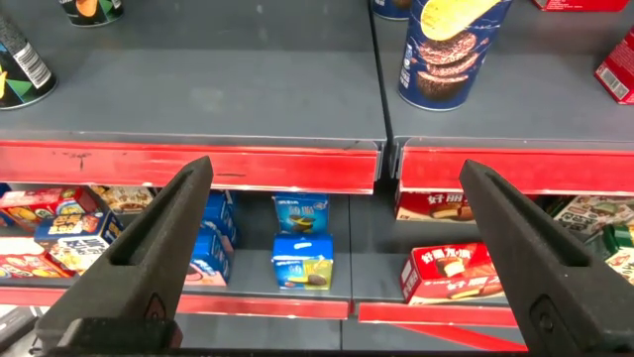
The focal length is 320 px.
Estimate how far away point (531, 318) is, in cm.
8.3
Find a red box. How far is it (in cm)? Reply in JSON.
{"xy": [448, 274], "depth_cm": 51.4}
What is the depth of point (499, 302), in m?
0.59
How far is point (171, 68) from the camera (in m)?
0.35
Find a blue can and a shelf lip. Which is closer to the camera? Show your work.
Blue can: pixel (454, 25), depth ≈ 23.4 cm
Shelf lip: pixel (75, 163), depth ≈ 28.5 cm
Compare the depths: 23.4 < 28.5
Answer: blue can
